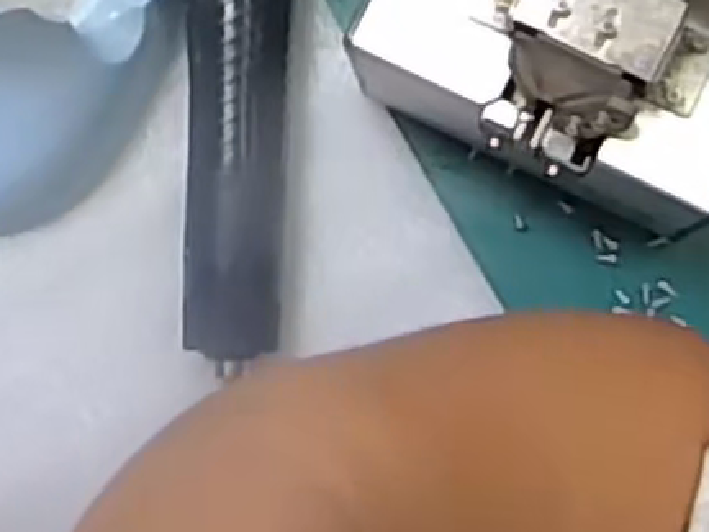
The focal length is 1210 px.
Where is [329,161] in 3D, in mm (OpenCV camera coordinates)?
(-9, -38, 434)

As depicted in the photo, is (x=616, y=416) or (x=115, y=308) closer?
(x=616, y=416)

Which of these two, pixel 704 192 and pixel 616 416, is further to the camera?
pixel 704 192

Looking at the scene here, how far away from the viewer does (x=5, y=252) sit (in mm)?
449

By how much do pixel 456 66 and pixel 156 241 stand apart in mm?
136

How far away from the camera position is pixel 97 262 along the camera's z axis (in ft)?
1.46

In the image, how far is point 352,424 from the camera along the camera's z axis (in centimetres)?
21.3

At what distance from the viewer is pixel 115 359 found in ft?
1.45

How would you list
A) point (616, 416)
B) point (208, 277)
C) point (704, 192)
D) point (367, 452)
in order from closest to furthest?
point (367, 452) < point (616, 416) < point (704, 192) < point (208, 277)

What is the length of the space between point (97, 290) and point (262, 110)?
0.303 ft

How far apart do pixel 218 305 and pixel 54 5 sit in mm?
131

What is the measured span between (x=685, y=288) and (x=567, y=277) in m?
0.04

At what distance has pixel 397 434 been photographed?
217 millimetres

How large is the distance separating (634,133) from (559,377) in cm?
10.3

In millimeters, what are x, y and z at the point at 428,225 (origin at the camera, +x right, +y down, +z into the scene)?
(26, -15, 433)

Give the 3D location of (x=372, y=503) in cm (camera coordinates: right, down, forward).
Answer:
(0.3, 4.0, 20.4)

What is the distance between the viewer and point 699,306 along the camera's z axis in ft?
1.42

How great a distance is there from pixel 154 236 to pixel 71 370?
0.06 metres

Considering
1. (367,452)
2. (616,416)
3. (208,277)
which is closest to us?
(367,452)

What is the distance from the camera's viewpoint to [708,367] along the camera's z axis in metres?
0.33

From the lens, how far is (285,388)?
0.718 feet

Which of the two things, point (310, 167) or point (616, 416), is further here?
point (310, 167)

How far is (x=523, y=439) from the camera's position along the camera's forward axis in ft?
0.88
